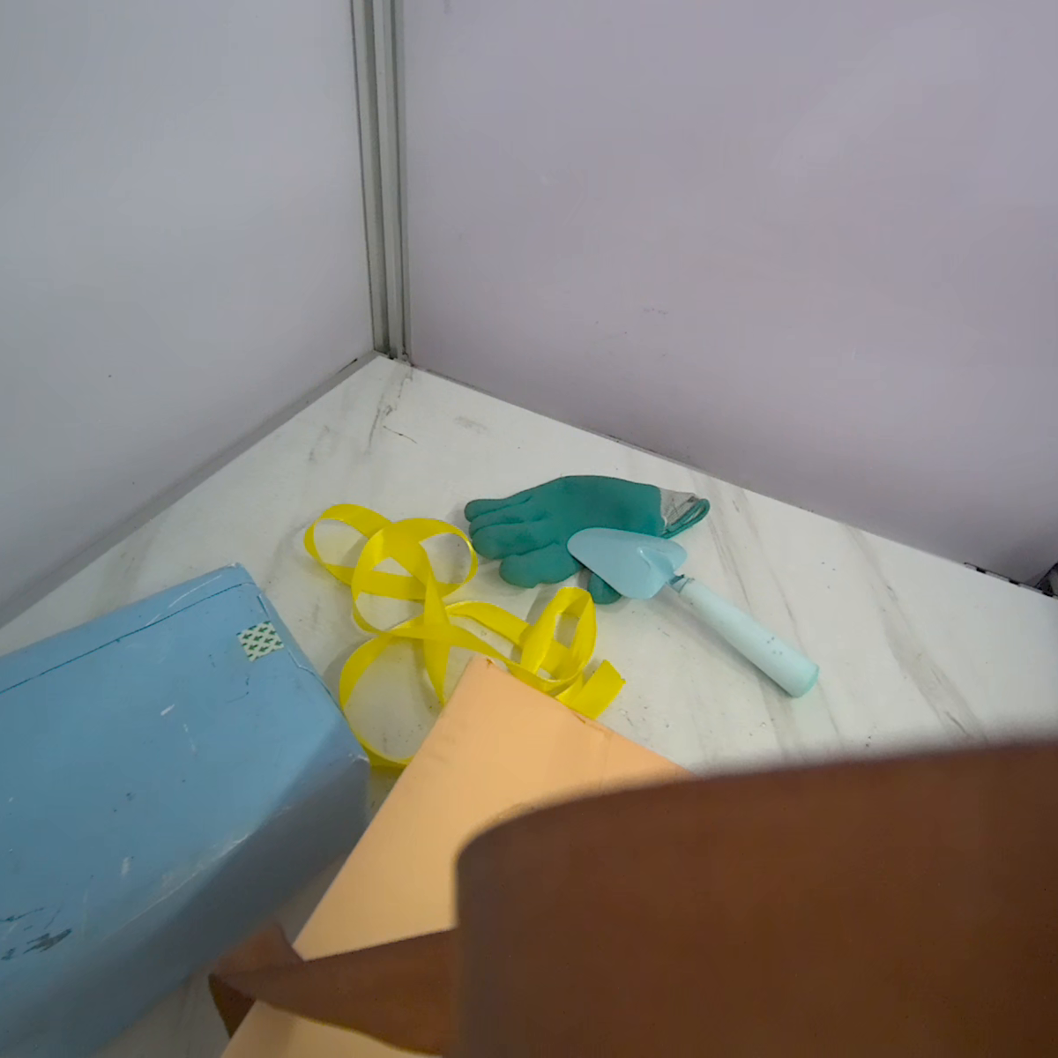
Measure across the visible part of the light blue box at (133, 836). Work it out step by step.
Real span ≈ 14.7 cm
Endpoints: (52, 637), (190, 976)
Apparent span = √((190 - 52)² + (976 - 637)²) = 366 px
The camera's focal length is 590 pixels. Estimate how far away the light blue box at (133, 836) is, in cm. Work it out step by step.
Distance = focal length · real span / apparent span = 590 · 14.7 / 366 = 23.7 cm
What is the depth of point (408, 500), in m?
0.484
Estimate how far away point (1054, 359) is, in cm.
48.8
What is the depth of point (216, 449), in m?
0.506
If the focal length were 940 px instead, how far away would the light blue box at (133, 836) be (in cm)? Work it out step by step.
Distance = focal length · real span / apparent span = 940 · 14.7 / 366 = 37.8 cm
